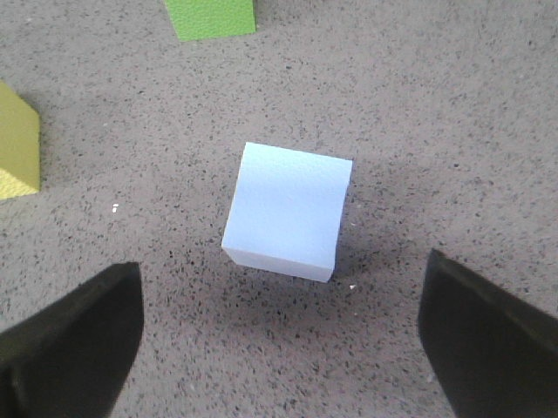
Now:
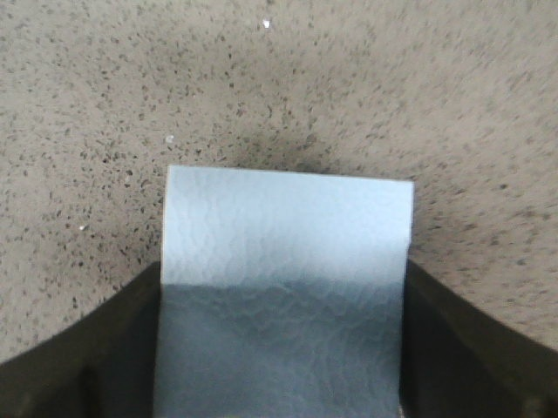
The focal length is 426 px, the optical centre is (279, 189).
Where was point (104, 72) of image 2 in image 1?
[187, 114]
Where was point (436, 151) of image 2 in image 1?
[405, 144]
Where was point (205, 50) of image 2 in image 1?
[248, 96]
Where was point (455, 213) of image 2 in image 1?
[423, 183]
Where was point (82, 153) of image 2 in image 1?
[174, 161]
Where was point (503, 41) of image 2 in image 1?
[444, 73]
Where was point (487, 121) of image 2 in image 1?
[439, 123]
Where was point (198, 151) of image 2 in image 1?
hidden
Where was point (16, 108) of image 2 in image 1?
[135, 138]
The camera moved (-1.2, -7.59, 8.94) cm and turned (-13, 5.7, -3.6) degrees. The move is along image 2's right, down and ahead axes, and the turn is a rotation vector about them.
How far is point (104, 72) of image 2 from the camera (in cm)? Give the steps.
Same point in image 1: (187, 114)
Lens distortion: small
Corrected for the turn = (187, 114) rotated by (13, -5.7, 3.6) degrees = (142, -3)
Disparity in y = -3 - 72 = -75 px
Pixels from centre = -3 - 189 = -192 px
Depth = (focal length × move down - pixels from centre × move ahead) / disparity = (426 × (-7.59) - (-192) × 8.94) / (-75) = (-3233.34 - (-1716.48)) / (-75) = -1516.86 / (-75) = 20.2 cm
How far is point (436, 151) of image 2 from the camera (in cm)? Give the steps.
Same point in image 1: (405, 144)
Lens distortion: small
Corrected for the turn = (405, 144) rotated by (13, -5.7, 3.6) degrees = (371, 52)
Disparity in y = 52 - 151 = -99 px
Pixels from centre = 52 - 189 = -137 px
Depth = (focal length × move down - pixels from centre × move ahead) / disparity = (426 × (-7.59) - (-137) × 8.94) / (-99) = (-3233.34 - (-1224.78)) / (-99) = -2008.56 / (-99) = 20.3 cm
